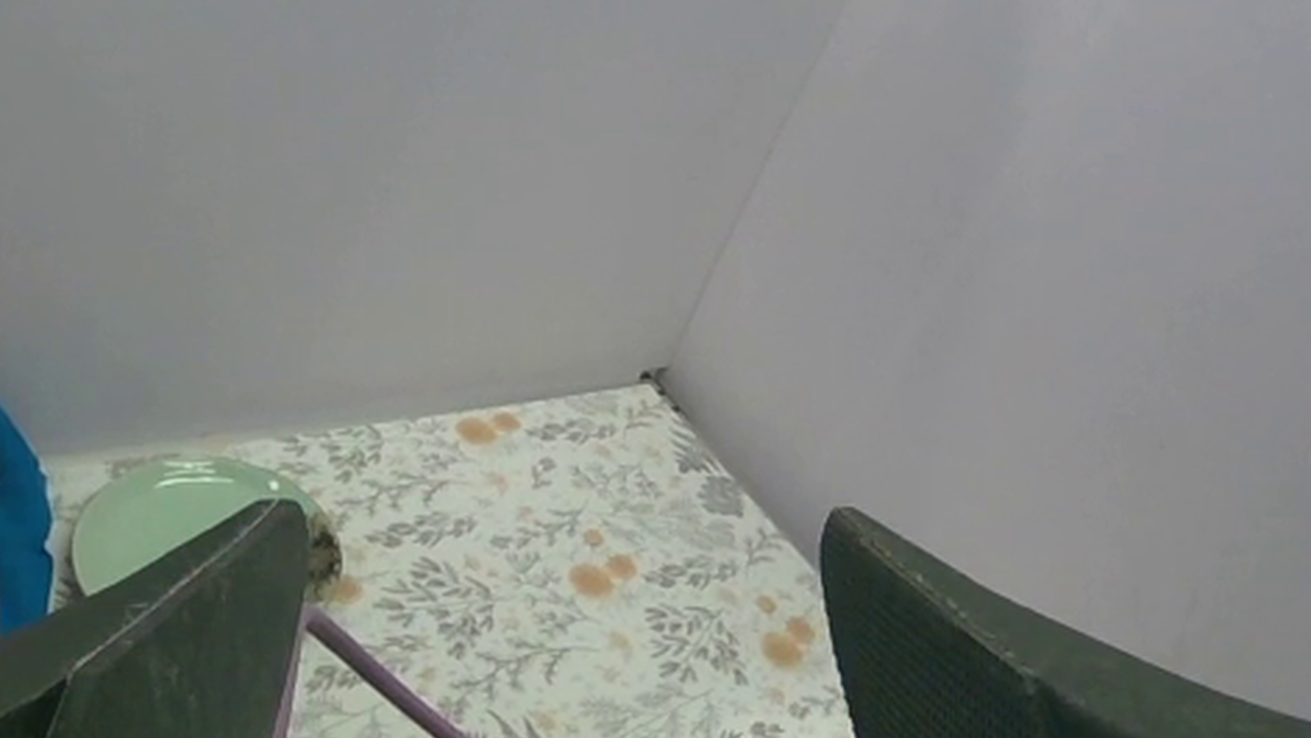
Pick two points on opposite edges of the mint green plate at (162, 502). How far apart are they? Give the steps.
True size ~ 17.4 cm
Edge pixels: (74, 541), (285, 479)
Size in the image = sqrt((285 - 74)**2 + (541 - 479)**2) = 220 px
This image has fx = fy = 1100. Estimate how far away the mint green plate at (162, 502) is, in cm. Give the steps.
Distance = focal length * true size / size in the image = 1100 * 17.4 / 220 = 87.0 cm
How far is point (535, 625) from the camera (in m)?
0.905
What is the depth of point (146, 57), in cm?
72.5
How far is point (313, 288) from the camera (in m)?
0.921
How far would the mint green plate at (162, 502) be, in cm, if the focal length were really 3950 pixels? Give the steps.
Distance = focal length * true size / size in the image = 3950 * 17.4 / 220 = 312.4 cm
